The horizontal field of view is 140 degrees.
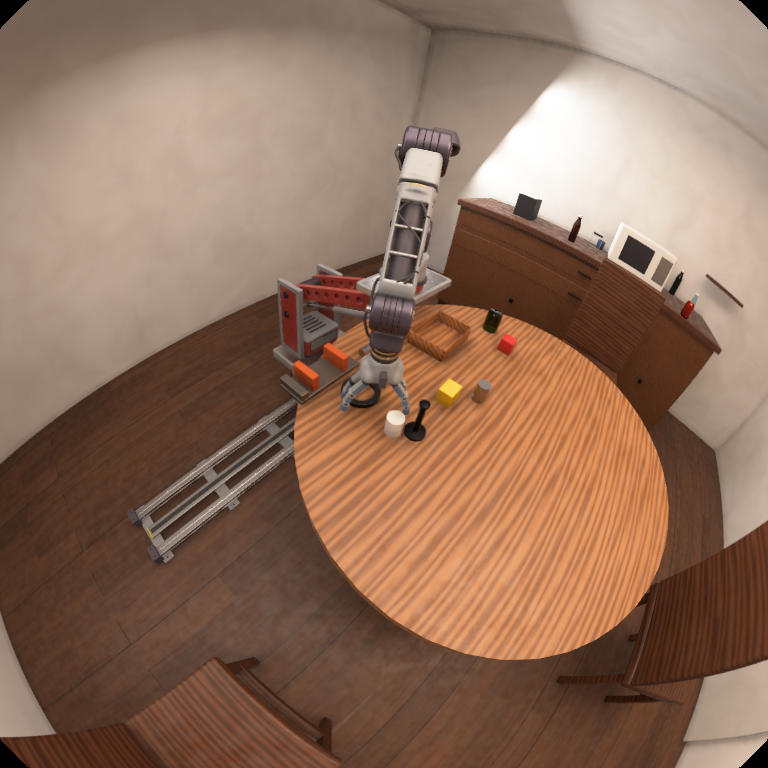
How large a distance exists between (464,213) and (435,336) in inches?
63.20

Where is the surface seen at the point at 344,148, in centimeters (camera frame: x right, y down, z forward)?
(-32.9, -196.3, 210.6)

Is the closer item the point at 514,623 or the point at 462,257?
the point at 514,623

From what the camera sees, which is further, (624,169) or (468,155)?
(468,155)

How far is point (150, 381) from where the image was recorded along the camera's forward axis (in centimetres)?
165.8

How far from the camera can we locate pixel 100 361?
1.47m

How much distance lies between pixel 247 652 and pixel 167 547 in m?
0.55

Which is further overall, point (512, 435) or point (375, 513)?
point (512, 435)

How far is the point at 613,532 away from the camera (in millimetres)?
611

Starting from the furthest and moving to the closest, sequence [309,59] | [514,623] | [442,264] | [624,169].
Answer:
[442,264], [624,169], [309,59], [514,623]

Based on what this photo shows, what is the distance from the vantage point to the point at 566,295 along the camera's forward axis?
1.95 meters

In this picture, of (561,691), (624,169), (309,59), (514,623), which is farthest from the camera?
(624,169)

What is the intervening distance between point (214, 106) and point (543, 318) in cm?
268.8

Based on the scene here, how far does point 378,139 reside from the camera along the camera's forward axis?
229.3cm

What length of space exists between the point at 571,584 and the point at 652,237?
270.6 centimetres

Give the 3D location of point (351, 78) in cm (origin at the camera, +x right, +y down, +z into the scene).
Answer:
(-25.5, -239.9, 163.8)

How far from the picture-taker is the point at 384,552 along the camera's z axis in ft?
1.81

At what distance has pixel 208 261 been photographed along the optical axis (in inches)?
72.08

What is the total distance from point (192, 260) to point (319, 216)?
116.2 cm

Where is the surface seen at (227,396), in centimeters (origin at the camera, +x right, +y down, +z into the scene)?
(-91.5, 7.3, 168.9)

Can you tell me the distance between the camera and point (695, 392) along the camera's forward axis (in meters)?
1.96

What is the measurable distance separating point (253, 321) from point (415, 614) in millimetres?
2225

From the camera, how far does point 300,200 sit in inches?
84.30
